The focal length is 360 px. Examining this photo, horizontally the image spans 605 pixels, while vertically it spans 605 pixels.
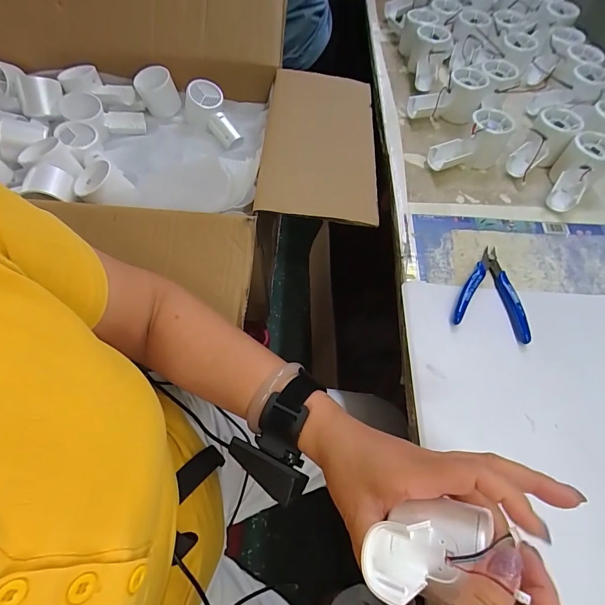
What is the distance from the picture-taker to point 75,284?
9.26 inches

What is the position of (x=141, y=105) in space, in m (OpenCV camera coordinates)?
(-0.269, -0.328, 0.593)

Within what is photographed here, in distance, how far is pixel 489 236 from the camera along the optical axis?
451 mm

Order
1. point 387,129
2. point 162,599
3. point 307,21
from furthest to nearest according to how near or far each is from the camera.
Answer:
point 307,21, point 387,129, point 162,599

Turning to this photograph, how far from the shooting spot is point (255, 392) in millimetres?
297

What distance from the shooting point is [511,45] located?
593mm

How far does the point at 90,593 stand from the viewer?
0.175m

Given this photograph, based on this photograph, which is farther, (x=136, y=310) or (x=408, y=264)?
(x=408, y=264)

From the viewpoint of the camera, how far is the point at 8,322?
0.175 metres

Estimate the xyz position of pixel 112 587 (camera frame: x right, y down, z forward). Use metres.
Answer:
(-0.098, 0.147, 0.183)

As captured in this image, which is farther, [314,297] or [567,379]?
[314,297]

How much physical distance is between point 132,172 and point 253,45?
0.418m

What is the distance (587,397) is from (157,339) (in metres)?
0.413

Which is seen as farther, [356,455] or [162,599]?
[162,599]

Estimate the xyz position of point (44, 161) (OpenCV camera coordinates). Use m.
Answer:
(-0.330, -0.181, 0.456)

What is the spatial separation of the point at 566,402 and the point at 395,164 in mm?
358

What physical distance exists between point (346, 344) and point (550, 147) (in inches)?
27.75

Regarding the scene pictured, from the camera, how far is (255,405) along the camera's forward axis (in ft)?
0.987

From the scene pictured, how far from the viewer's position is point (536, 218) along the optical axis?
0.471 m

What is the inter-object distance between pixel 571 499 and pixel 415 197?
0.365 m

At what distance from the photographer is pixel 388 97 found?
0.593 metres

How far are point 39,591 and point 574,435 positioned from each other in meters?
0.411

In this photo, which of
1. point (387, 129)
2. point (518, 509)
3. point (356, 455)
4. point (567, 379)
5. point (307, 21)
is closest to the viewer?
point (518, 509)
